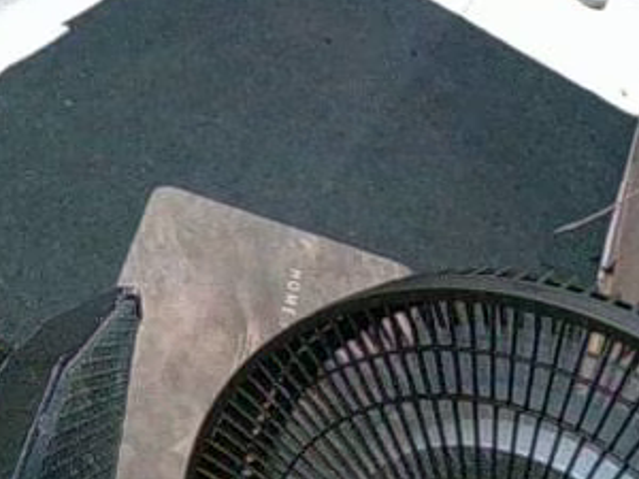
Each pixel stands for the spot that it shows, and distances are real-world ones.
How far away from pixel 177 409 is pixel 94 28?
57.4 cm

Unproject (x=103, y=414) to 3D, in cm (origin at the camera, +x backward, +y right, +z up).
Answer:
(-9.7, -2.4, -2.0)

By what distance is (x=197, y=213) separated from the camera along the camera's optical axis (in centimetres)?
104.9

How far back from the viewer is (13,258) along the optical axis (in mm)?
932

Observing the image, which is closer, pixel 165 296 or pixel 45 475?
pixel 45 475

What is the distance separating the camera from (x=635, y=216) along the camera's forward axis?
48.11 inches

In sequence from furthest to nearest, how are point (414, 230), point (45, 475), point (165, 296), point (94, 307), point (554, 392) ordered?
point (414, 230), point (165, 296), point (554, 392), point (94, 307), point (45, 475)

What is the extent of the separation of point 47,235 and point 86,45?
323 mm

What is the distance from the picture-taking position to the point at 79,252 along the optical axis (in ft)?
3.159

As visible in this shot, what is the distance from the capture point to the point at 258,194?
1.103 m

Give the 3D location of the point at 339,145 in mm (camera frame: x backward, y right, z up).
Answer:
(-1213, 29, 133)

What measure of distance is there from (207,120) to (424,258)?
344mm

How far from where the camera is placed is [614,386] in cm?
32.5

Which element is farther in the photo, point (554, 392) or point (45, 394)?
point (554, 392)

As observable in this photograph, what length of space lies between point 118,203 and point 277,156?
9.40 inches

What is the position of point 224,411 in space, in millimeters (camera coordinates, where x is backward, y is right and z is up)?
(-384, -42, -76)

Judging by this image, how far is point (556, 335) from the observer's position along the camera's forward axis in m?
0.328

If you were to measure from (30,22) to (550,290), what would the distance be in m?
0.991

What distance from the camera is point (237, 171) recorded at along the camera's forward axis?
1116mm

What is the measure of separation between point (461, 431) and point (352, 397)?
4.9 cm

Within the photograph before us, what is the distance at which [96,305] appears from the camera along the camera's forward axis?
0.105 meters

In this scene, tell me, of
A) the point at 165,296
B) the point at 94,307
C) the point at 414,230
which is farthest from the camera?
the point at 414,230

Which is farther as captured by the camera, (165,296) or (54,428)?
(165,296)
